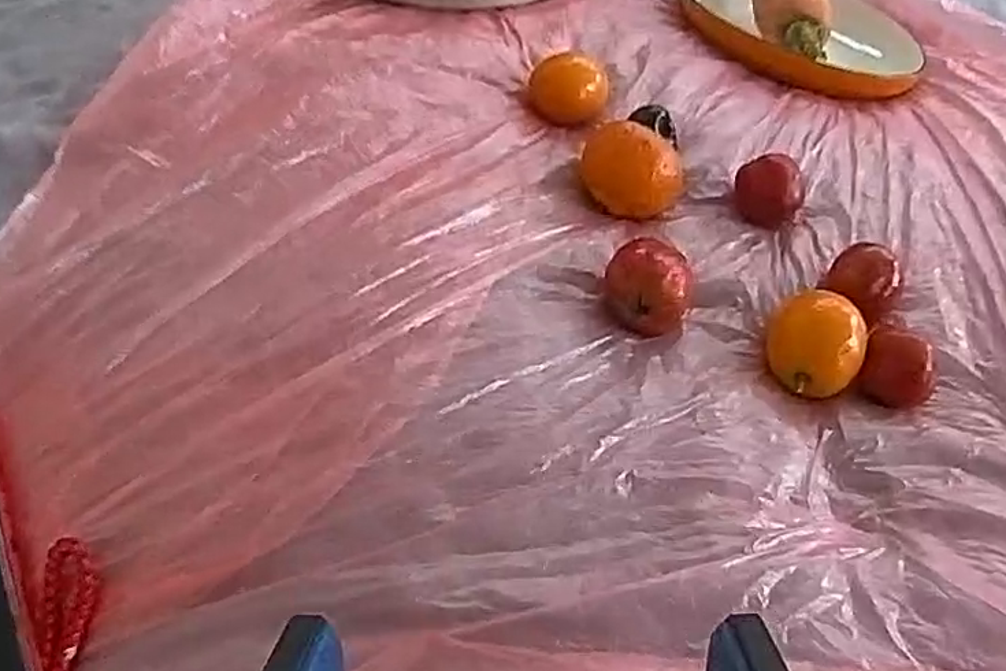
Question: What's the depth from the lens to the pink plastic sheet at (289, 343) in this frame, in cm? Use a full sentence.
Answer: The pink plastic sheet at (289, 343) has a depth from the camera of 27.2 cm.

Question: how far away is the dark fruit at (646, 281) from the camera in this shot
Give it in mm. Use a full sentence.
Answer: The range from the camera to the dark fruit at (646, 281) is 297 mm.

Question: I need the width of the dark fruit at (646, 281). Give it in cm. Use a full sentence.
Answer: To fit around the dark fruit at (646, 281), the fingers should spread 3.3 cm.

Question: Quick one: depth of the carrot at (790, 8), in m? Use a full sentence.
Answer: The carrot at (790, 8) has a depth from the camera of 0.447 m.

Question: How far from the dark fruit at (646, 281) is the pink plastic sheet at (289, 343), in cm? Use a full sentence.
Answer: From the pink plastic sheet at (289, 343) to the dark fruit at (646, 281) it is 12.7 cm.

